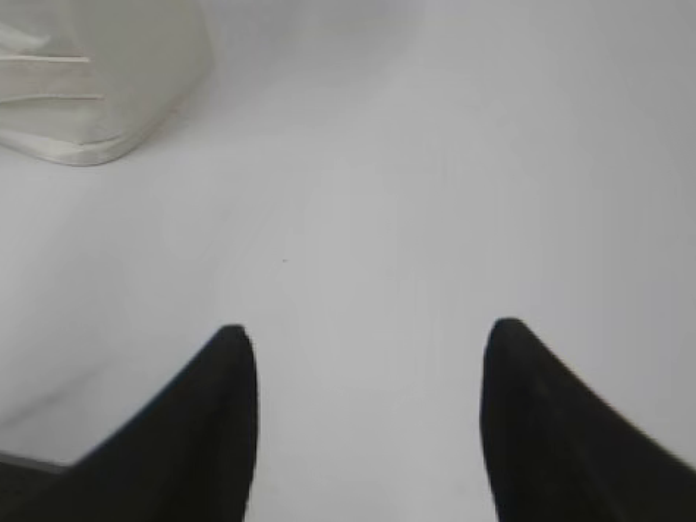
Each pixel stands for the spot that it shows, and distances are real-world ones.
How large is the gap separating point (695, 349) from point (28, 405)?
1.073ft

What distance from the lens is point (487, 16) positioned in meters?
0.498

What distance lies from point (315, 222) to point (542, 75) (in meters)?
0.188

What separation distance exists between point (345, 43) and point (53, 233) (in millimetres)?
223

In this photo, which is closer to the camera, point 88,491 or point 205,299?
point 88,491

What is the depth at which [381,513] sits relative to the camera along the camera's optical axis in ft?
1.056

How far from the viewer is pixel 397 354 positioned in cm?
36.3

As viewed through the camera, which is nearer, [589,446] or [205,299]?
[589,446]

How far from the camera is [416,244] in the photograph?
39.8 cm

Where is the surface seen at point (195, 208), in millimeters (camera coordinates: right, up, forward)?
(-87, 30, 413)

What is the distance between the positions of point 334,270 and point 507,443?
288 mm

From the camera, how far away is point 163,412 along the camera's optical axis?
0.091 m

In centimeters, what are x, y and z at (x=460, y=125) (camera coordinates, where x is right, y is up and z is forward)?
(7.1, 8.5, 44.4)

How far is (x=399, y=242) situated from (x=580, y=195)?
112mm

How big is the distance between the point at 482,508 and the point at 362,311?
112 mm

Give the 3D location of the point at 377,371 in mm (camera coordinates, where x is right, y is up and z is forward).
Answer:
(15, -55, 358)

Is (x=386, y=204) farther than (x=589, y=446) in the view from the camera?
Yes

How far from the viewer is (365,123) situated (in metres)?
0.446

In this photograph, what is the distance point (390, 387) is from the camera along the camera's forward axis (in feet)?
1.159

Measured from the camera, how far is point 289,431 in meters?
0.343

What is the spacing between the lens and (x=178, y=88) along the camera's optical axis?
0.446 m
